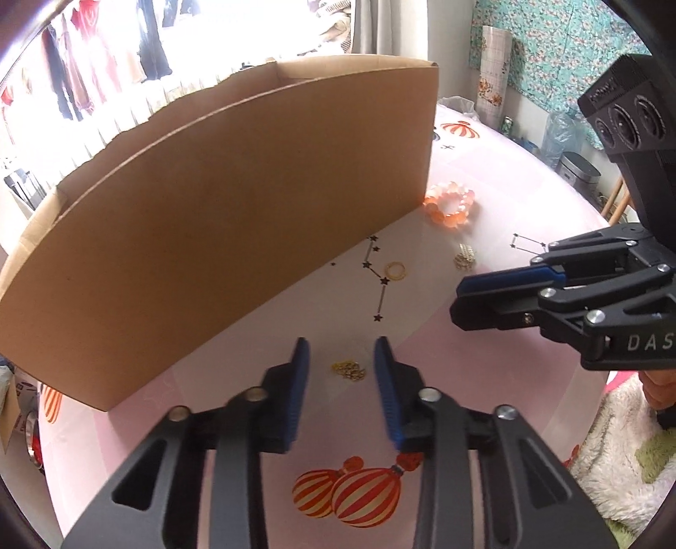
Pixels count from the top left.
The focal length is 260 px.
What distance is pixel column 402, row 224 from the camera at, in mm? 178
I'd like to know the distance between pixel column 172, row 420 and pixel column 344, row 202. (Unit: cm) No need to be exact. 13
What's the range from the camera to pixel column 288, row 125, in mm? 83
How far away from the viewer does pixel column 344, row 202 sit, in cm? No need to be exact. 13
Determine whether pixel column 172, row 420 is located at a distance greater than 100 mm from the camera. no
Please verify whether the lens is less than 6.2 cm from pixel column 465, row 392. no
